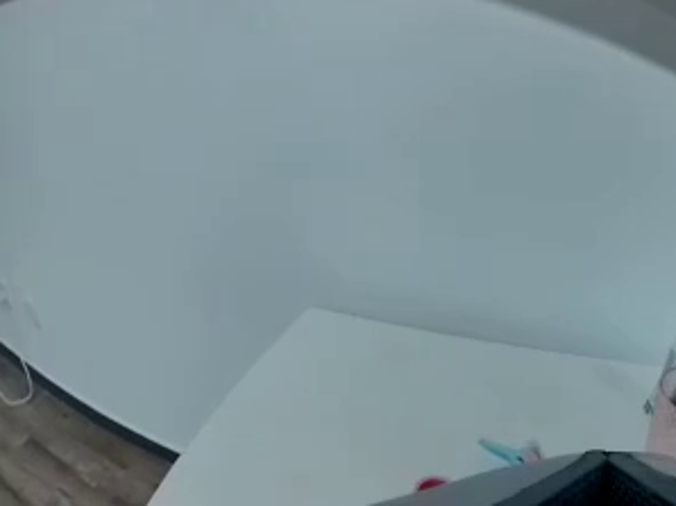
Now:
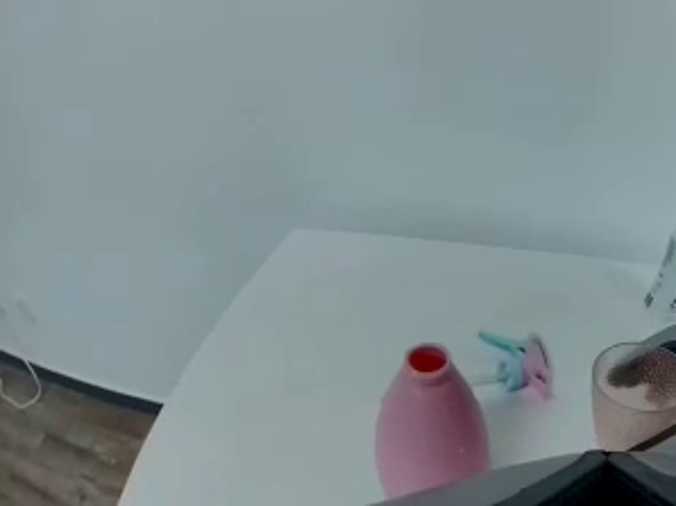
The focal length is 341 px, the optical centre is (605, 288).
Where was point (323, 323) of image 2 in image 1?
[330, 410]
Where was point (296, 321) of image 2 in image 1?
[304, 404]
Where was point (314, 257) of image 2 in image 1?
[326, 338]
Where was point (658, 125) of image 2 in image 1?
[665, 236]
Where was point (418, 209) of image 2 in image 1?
[431, 301]
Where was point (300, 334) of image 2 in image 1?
[307, 419]
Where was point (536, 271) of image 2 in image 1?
[540, 372]
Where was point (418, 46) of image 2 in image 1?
[445, 150]
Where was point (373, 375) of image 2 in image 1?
[374, 471]
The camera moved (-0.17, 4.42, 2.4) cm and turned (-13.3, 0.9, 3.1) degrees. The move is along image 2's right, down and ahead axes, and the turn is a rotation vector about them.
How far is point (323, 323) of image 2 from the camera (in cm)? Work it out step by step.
Match in image 1: (330, 410)
Lens distortion: too large to triangulate
Depth ~ 33.1 cm
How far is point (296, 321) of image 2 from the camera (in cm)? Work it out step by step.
Match in image 1: (304, 404)
Lens distortion: too large to triangulate
Depth ~ 31.8 cm
